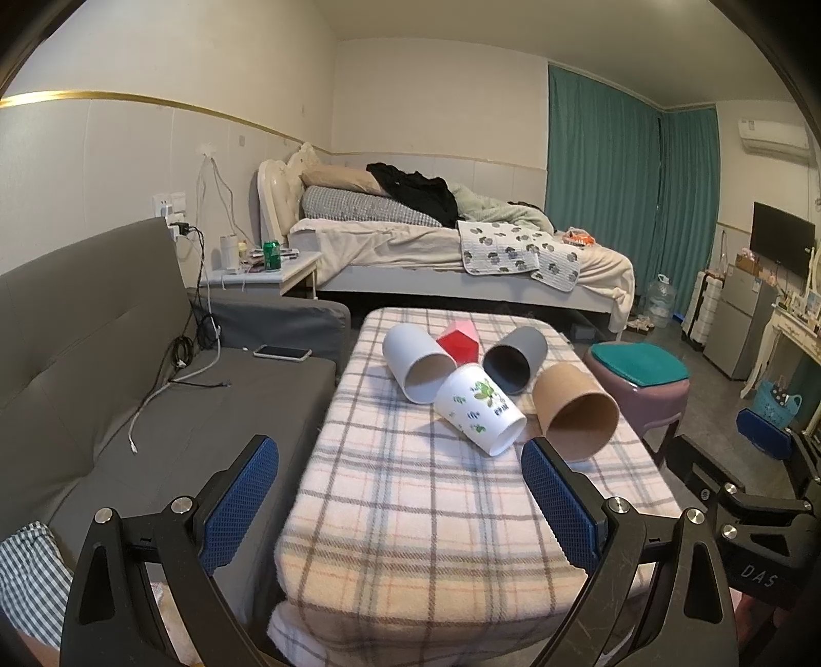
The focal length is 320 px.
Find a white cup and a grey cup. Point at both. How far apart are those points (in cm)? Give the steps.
White cup: at (471, 401), depth: about 30.4 cm
Grey cup: at (517, 369), depth: about 44.2 cm
Offset across the image: about 10.5 cm
Depth offset = 44.2 - 30.4 = 13.8 cm
Straight-line distance = sqrt(offset across the image^2 + depth offset^2) = sqrt(10.5^2 + 13.8^2) = 17.3 cm
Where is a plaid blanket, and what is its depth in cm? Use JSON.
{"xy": [417, 550], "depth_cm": 21.2}
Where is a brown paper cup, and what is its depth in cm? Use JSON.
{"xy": [577, 413], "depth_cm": 34.4}
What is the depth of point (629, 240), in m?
2.717
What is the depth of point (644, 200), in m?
2.471
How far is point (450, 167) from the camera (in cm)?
255.9
